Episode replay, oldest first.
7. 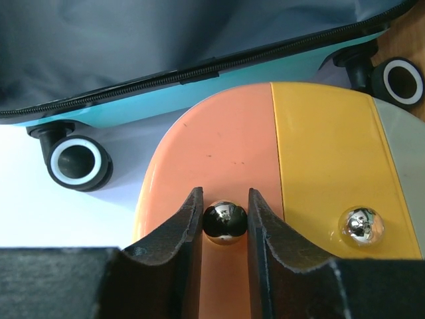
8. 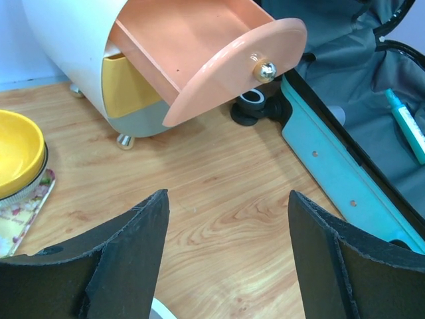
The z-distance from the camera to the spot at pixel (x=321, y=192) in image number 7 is 5.9 in.
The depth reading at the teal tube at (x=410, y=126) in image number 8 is 22.6 in.
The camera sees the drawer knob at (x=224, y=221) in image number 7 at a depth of 4.9 in.
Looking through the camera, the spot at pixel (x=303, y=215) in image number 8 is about 4.6 in away.
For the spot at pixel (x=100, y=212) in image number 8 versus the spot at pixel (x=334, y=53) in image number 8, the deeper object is the spot at pixel (x=334, y=53) in image number 8.
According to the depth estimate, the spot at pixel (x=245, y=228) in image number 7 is 5.0 in from the camera.
